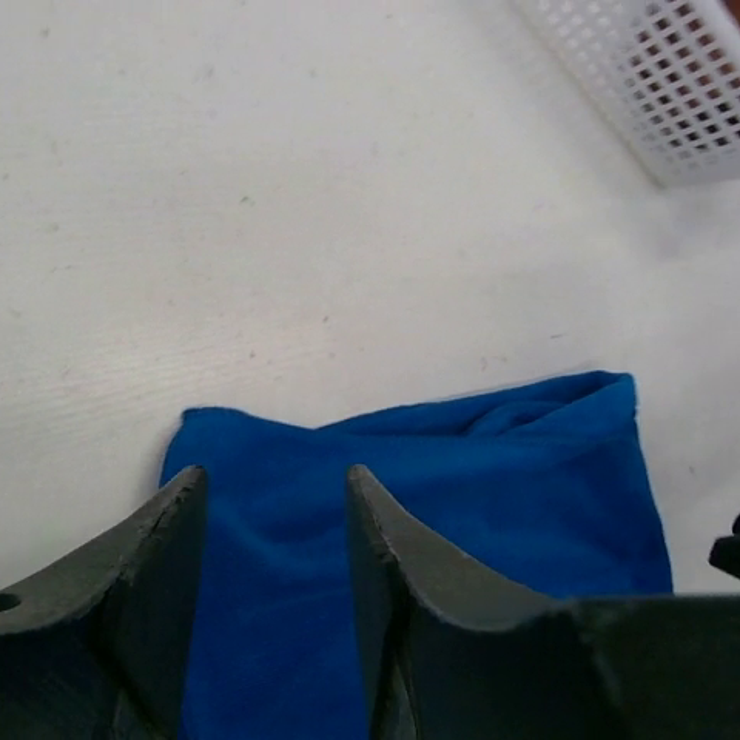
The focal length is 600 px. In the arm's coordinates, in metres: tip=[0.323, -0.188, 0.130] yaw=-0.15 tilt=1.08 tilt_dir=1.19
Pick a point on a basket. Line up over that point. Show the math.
Basket: pixel (672, 70)
Going straight down, the gripper lands at: (175, 482)
Error right in the picture ≈ 0.275 m
Error up in the picture ≈ 0.245 m
Picture right, in the arm's axes = (cos(yaw), sin(yaw)) = (cos(-0.15), sin(-0.15)) = (0.989, -0.149)
Picture up, in the arm's axes = (-sin(yaw), cos(yaw)) = (0.149, 0.989)
Move = error right * picture right + error up * picture up = 0.275 * (0.989, -0.149) + 0.245 * (0.149, 0.989) = (0.308, 0.201) m
Target = tip + move = (0.323, -0.188) + (0.308, 0.201) = (0.631, 0.013) m
Distance to move = sqrt(0.308^2 + 0.201^2) = 0.368 m
Lined up before moving (within 0.02 m)? 0.368 >= 0.02, so no
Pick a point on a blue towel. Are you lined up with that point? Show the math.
Blue towel: pixel (528, 474)
Going straight down, the gripper lands at: (175, 482)
Error right in the picture ≈ 0.183 m
Error up in the picture ≈ 0.004 m
Picture right, in the arm's axes = (cos(yaw), sin(yaw)) = (cos(-0.15), sin(-0.15)) = (0.989, -0.149)
Picture up, in the arm's axes = (-sin(yaw), cos(yaw)) = (0.149, 0.989)
Move = error right * picture right + error up * picture up = 0.183 * (0.989, -0.149) + 0.004 * (0.149, 0.989) = (0.182, -0.023) m
Target = tip + move = (0.323, -0.188) + (0.182, -0.023) = (0.505, -0.211) m
Distance to move = sqrt(0.182^2 + (-0.023)^2) = 0.183 m
Lined up (within 0.02 m)? 0.183 >= 0.02, so no
